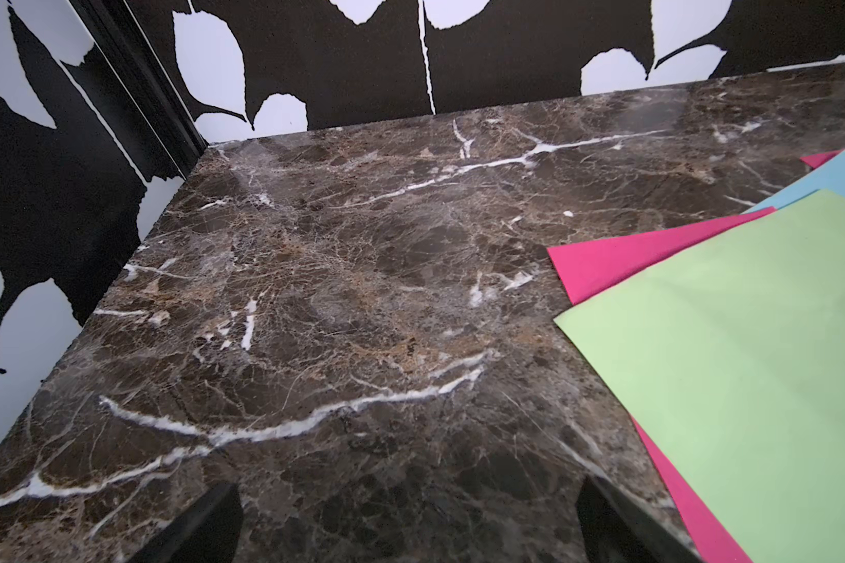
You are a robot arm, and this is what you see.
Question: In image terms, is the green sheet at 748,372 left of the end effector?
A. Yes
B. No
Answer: B

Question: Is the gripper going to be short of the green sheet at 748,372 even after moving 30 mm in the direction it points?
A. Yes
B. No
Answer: A

